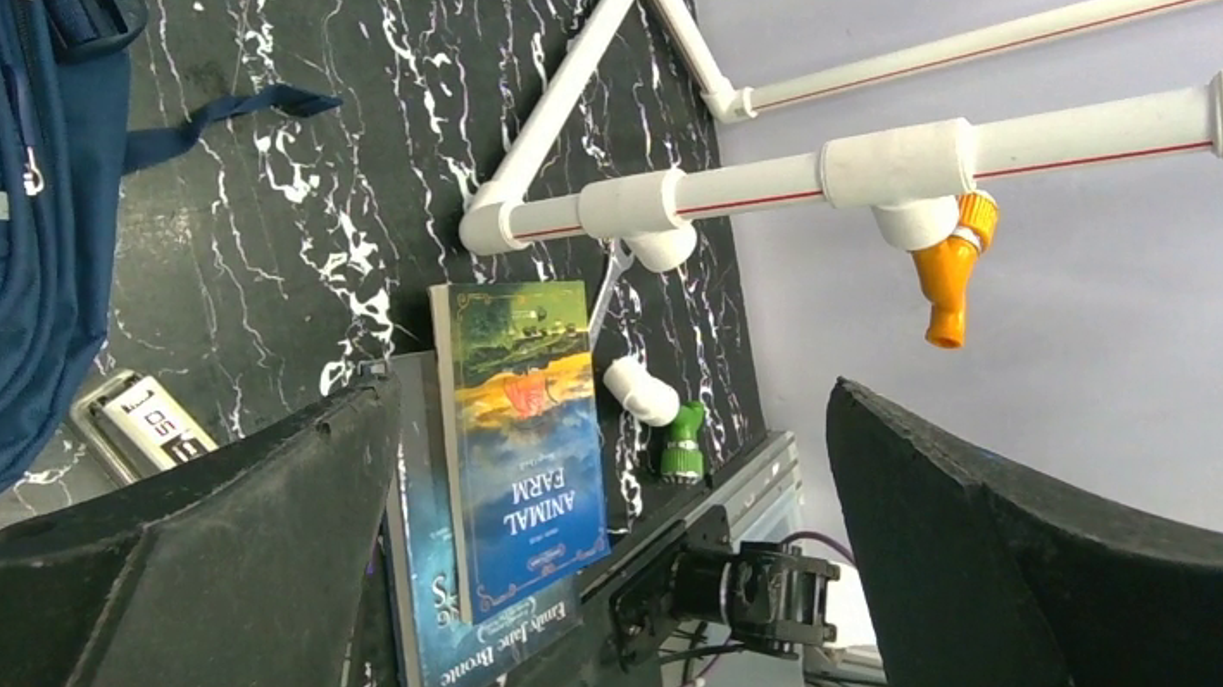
Q: Report the depth value at the bag seen at <23, 2>.
A: approx. 27.2 centimetres
Q: How long is the thick book seen at <525, 472>?
A: approx. 20.5 centimetres
Q: What's the 3D distance the thick book seen at <525, 472> to the bag seen at <23, 2>?
A: approx. 36.0 centimetres
